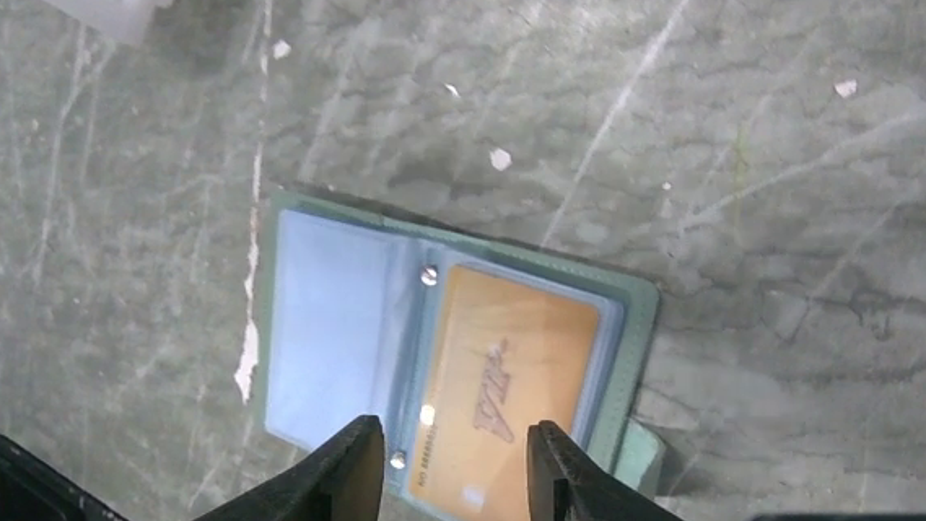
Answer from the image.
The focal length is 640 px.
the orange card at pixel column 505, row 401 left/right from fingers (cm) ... right 1
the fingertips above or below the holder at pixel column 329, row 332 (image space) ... below
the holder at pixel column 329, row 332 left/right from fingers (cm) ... left 5
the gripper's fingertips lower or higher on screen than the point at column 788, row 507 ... higher
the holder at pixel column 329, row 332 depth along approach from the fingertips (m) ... 0.08
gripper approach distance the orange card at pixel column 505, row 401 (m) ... 0.04
